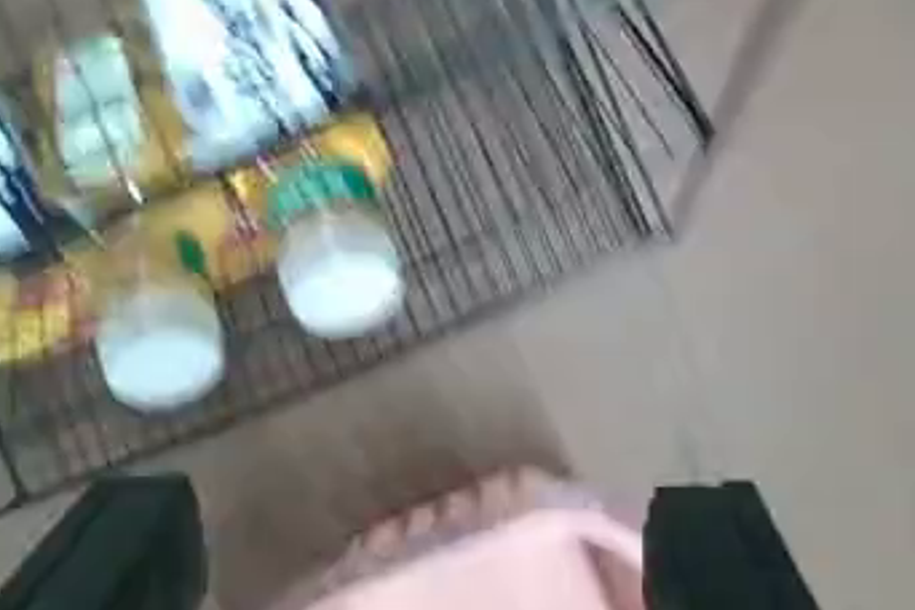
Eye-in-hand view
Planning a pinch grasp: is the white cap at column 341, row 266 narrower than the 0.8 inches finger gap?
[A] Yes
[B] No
[B] No

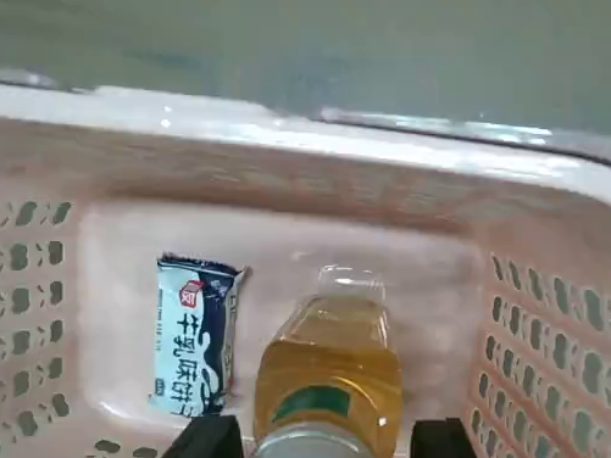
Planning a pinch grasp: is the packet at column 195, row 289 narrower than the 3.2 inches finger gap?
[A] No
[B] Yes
[B] Yes

